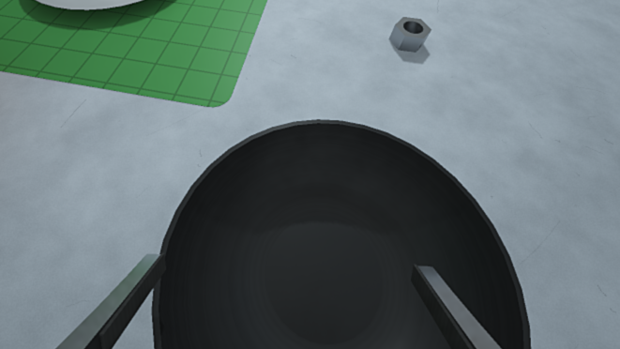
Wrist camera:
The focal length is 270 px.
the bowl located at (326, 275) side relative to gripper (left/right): right
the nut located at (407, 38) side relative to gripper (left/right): right
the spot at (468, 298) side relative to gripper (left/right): right
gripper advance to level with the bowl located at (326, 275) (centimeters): 4.7
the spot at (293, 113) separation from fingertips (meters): 0.147
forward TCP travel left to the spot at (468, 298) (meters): 0.025
